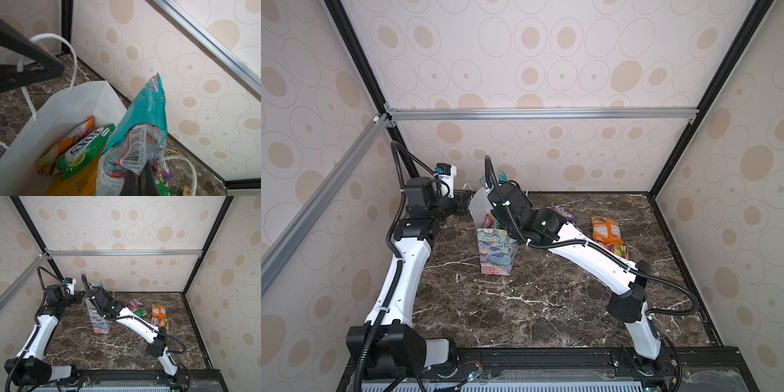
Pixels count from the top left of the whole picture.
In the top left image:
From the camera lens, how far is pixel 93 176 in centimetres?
24.6

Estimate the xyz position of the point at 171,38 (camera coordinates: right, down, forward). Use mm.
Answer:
(153, -202, 384)

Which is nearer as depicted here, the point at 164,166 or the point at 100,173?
the point at 100,173

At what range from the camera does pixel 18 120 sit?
1.222 ft

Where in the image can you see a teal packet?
(146,110)

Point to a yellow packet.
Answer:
[78, 183]

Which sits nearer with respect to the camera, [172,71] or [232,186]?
[172,71]

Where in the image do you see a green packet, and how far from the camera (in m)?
(84, 147), 0.253 m

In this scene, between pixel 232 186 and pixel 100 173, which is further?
pixel 232 186

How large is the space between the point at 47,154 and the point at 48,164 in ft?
0.066

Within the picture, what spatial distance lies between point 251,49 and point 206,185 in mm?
600

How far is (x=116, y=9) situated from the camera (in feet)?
1.388

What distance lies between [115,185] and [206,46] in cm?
40.2

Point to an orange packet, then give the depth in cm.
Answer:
(71, 136), 29.3 cm

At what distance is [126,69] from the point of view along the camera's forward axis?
0.547m

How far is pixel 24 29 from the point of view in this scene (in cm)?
44.4

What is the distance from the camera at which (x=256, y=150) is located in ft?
1.457

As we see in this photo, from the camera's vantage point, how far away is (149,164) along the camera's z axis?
7.6cm

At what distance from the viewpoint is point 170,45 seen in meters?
0.400

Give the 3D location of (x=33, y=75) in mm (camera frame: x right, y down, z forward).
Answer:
(-91, -20, 112)

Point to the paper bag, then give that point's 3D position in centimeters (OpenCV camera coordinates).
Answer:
(59, 110), at (-13.0, 2.2, 21.7)

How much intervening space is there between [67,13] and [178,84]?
56.5cm
